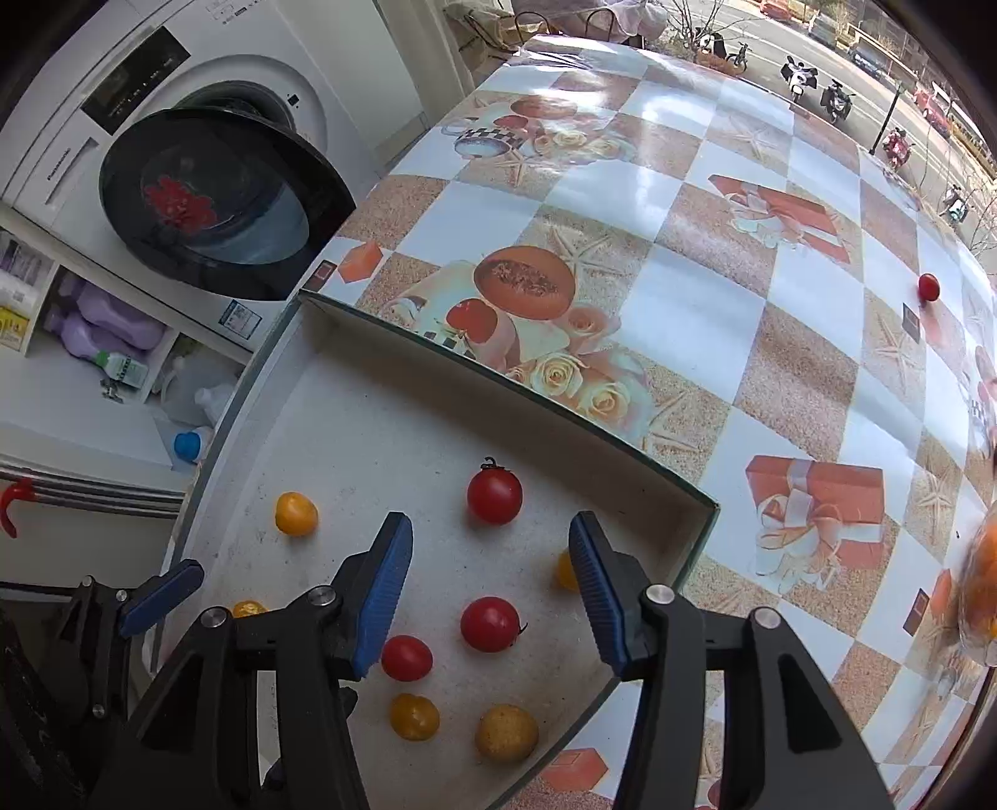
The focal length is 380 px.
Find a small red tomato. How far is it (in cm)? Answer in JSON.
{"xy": [493, 490], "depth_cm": 14.2}
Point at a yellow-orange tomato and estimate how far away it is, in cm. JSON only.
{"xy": [296, 516], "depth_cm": 15.8}
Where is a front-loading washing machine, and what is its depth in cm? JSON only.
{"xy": [250, 161], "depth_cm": 30.9}
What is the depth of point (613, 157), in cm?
18.9
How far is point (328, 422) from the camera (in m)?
0.185
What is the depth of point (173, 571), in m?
0.127
